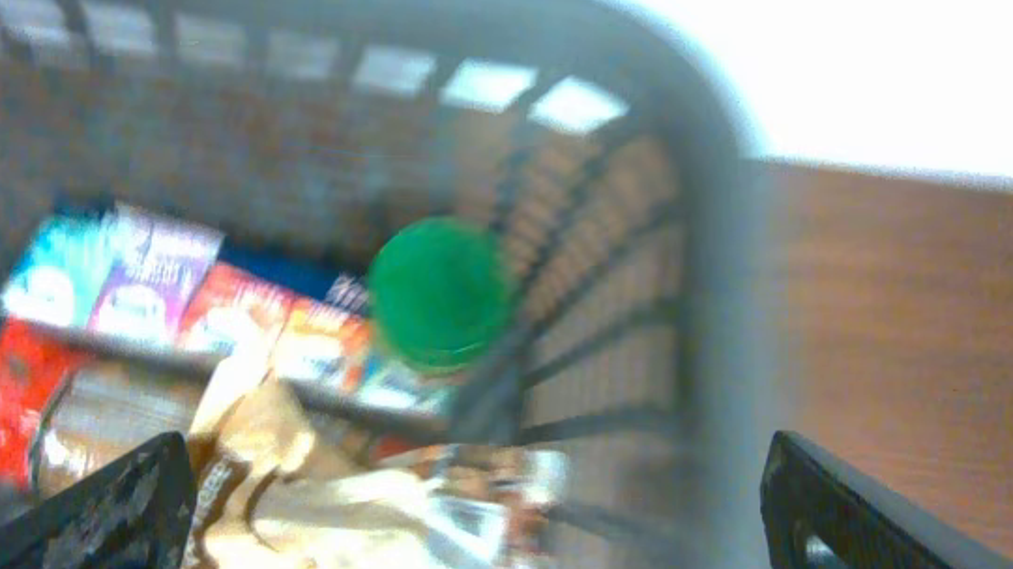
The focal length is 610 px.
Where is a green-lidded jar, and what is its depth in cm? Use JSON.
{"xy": [440, 287], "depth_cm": 30.7}
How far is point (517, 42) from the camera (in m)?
0.220
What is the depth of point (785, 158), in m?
0.517
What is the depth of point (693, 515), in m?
0.164
